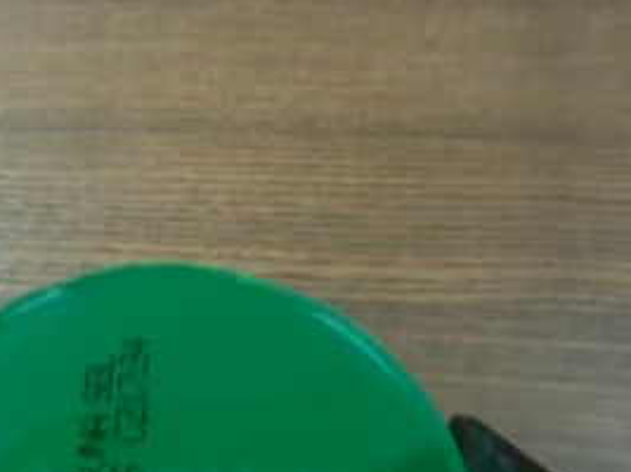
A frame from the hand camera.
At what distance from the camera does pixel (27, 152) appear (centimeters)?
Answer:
Around 23 centimeters
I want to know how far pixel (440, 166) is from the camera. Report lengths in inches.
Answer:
Around 10 inches
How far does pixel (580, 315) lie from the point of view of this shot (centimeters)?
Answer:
Around 24 centimeters
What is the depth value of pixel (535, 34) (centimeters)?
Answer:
Around 26 centimeters
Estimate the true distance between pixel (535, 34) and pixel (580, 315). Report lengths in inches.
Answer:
Around 4 inches
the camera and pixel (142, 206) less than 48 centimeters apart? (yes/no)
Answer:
Yes
